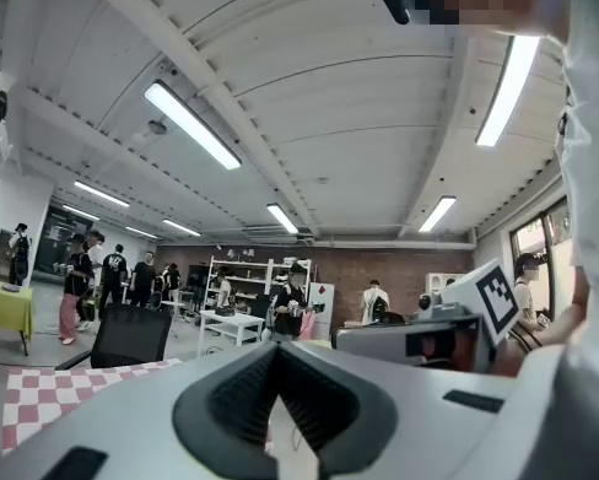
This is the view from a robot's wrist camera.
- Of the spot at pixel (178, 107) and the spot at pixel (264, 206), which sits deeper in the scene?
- the spot at pixel (264, 206)
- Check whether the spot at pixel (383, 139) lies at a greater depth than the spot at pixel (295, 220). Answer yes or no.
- no
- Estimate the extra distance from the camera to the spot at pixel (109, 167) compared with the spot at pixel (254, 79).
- around 94 centimetres
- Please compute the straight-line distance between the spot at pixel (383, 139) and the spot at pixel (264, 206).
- around 260 centimetres
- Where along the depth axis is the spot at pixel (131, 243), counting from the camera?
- around 466 centimetres
